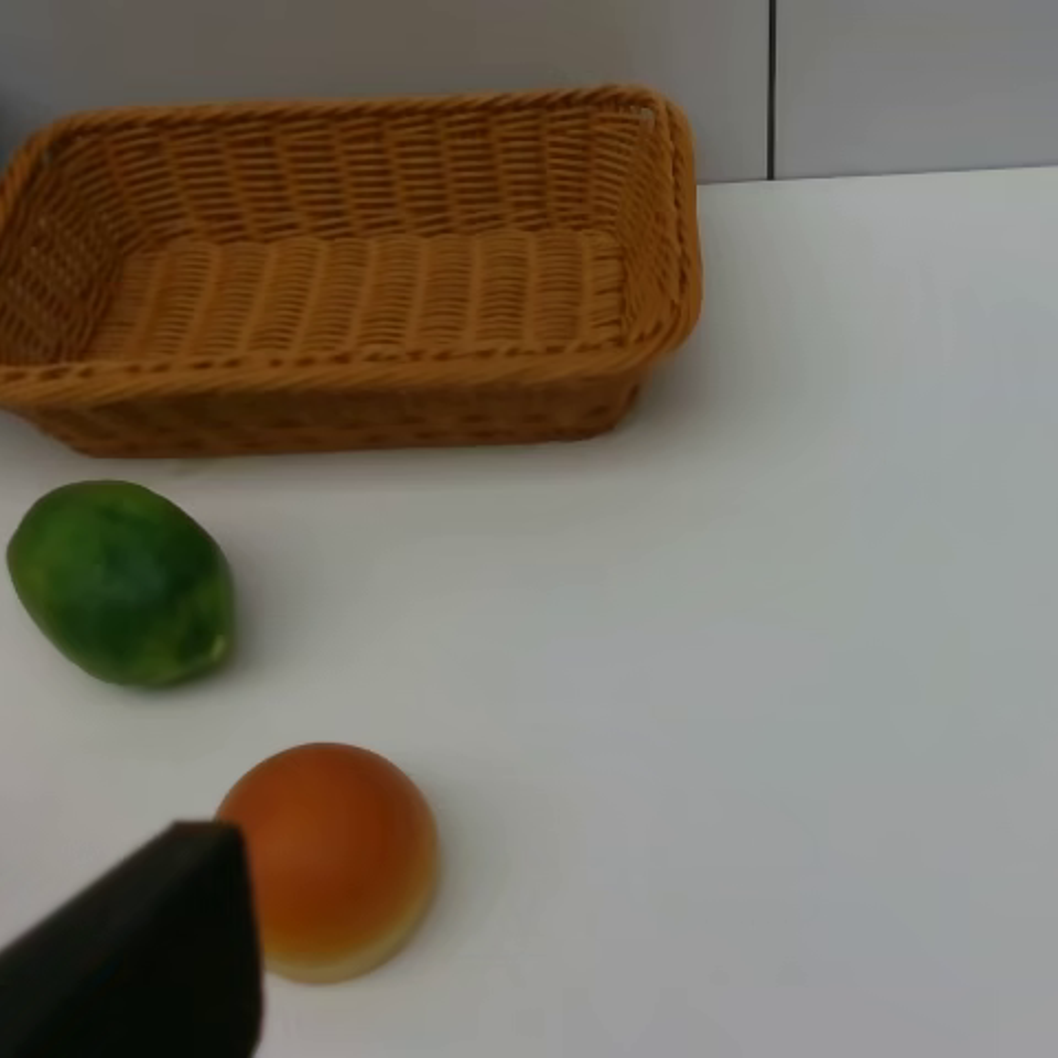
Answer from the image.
<question>What distance separates the peach-like fruit located at x=331, y=856 from the camera (millimetres)? Answer in JSON.</question>
<answer>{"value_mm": 376}</answer>
<question>Determine the physical width of the green fruit located at x=122, y=583. In millimetres, please. Answer in JSON.</question>
<answer>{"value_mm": 82}</answer>
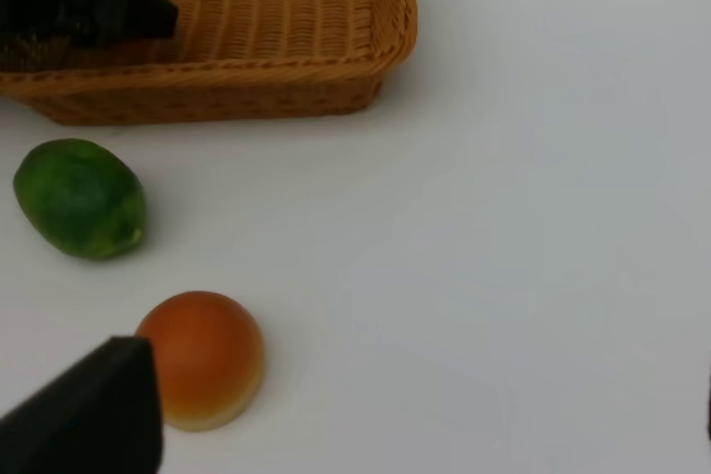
<question>What distance separates the basket from the camera (millimetres)? Answer in JSON.</question>
<answer>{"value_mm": 640}</answer>
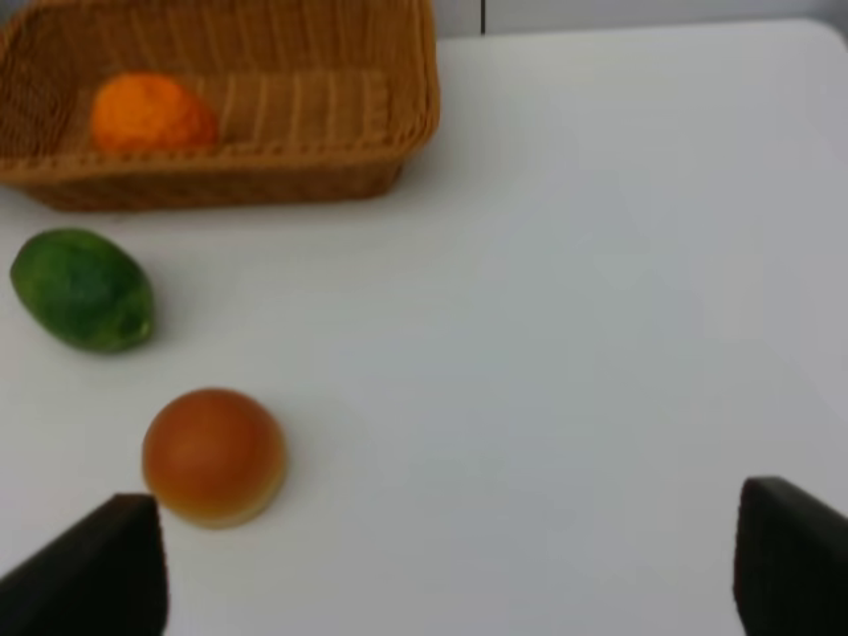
<question>What distance separates the orange from the camera (millimetres)? Answer in JSON.</question>
<answer>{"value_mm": 472}</answer>
